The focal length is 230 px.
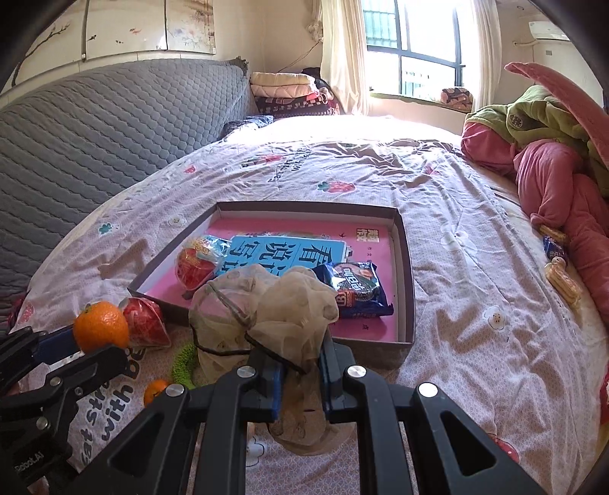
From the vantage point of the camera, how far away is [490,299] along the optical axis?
203 mm

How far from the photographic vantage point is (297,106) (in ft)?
5.02

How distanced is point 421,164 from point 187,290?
2.016ft

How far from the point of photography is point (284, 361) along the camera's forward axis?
8.5 centimetres

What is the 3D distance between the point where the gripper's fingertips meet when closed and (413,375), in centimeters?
10.3

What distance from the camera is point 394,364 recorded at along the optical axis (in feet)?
0.54

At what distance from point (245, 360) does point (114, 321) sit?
80 millimetres

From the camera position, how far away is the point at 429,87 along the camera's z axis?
204.3 centimetres

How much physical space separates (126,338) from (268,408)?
0.10 m

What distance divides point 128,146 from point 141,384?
86.7 centimetres

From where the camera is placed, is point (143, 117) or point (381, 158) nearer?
point (381, 158)

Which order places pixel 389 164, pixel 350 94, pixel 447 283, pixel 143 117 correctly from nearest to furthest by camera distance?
pixel 447 283
pixel 389 164
pixel 143 117
pixel 350 94

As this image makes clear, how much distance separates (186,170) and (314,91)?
1449mm

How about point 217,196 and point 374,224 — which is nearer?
point 374,224

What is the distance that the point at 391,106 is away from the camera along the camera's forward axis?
6.695 feet

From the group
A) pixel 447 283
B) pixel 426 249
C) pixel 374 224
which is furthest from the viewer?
pixel 374 224

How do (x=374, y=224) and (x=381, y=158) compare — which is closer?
(x=374, y=224)

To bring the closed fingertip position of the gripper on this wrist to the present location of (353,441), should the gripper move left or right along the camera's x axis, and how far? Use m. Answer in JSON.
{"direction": "right", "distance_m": 0.035}

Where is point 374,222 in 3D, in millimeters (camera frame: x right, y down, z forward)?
(105, -64, 325)

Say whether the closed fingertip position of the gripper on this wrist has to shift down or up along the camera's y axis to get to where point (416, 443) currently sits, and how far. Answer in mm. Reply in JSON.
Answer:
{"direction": "down", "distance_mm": 19}

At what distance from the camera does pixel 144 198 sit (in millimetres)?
503

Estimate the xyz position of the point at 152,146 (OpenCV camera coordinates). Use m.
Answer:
(-0.612, -0.492, 0.720)

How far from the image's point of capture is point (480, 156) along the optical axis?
1.898 ft

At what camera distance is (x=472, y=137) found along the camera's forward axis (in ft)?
1.95

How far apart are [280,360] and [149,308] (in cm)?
16.3

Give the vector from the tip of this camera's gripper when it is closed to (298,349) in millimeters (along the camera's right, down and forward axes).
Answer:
(-3, -5, -43)

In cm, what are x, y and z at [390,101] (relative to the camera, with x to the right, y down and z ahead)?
(98.9, -185.5, 200.8)
